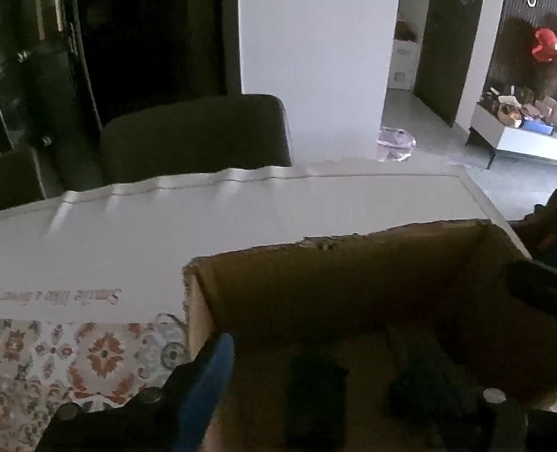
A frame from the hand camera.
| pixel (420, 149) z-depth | 2034 mm. |
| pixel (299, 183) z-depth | 492 mm. |
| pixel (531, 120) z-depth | 1516 mm. |
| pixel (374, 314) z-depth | 258 mm. |
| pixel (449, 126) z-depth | 2366 mm. |
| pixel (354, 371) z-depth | 256 mm. |
